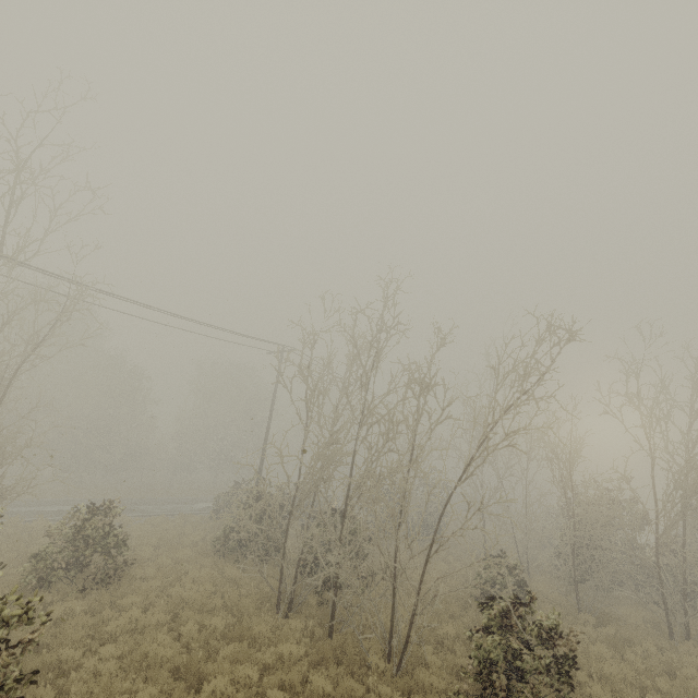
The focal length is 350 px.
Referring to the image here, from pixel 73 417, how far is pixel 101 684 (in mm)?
34642

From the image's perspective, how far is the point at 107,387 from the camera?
34.4m

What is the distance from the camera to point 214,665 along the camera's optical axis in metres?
7.63

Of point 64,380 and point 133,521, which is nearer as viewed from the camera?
point 133,521

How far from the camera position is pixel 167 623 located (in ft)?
33.0

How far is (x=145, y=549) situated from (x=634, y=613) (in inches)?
817

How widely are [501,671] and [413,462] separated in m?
4.69

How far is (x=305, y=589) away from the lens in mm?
12047

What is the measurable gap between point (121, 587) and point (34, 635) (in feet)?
23.5

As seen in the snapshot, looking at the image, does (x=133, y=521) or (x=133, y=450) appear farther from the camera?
(x=133, y=450)

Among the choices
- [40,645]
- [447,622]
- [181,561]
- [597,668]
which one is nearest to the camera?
[40,645]

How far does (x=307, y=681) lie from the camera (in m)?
8.55

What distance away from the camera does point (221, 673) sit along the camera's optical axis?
295 inches

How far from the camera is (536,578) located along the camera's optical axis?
1870 cm

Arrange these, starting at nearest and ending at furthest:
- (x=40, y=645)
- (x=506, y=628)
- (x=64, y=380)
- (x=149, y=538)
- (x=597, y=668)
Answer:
1. (x=506, y=628)
2. (x=40, y=645)
3. (x=597, y=668)
4. (x=149, y=538)
5. (x=64, y=380)

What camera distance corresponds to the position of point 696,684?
1006cm

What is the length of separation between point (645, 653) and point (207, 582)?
14663mm

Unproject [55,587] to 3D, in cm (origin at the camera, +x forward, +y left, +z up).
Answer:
(1102, 928, -752)

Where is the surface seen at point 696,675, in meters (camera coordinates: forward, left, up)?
(10.11, -10.06, -9.46)

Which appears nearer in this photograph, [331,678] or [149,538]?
[331,678]

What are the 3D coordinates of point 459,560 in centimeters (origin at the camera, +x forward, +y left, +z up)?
(2056, -652, -1243)

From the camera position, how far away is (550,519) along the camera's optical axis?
27719 millimetres
